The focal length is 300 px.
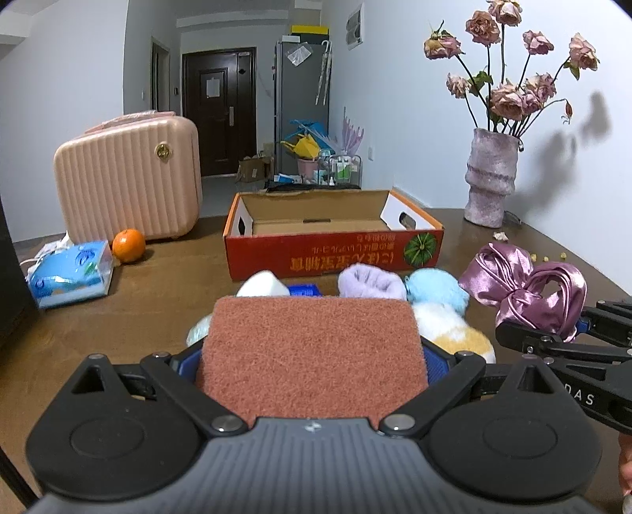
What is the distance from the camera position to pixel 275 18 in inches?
126.89

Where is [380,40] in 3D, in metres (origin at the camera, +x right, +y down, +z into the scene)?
(0.417, -1.415, 1.437)

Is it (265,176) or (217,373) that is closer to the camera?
(217,373)

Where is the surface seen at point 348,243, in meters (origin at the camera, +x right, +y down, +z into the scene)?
(0.048, -0.029, 0.407)

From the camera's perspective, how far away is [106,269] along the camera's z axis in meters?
0.38

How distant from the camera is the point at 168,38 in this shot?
272.3 centimetres

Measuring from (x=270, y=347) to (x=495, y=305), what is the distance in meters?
0.18

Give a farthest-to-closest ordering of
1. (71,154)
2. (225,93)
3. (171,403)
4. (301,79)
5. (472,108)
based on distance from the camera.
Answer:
(225,93)
(301,79)
(472,108)
(71,154)
(171,403)

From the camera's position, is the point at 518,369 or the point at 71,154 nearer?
the point at 518,369

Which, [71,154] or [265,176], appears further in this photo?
[265,176]

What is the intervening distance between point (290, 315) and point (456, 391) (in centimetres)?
7.6

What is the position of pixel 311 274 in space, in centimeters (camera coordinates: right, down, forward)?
(-0.4, 1.4, 42.4)

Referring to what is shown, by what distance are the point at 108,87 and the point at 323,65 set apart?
6.910ft

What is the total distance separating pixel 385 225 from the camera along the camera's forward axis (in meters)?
0.62

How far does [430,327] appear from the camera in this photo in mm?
265

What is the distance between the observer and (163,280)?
1.339 feet

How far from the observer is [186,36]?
125.95 inches

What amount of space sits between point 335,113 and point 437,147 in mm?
1738

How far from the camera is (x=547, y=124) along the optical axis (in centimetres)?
55.9

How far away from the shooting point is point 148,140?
0.42 metres

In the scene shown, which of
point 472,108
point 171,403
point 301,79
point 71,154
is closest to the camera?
point 171,403

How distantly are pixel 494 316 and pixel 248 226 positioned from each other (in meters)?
0.44

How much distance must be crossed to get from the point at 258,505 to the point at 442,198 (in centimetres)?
132.0
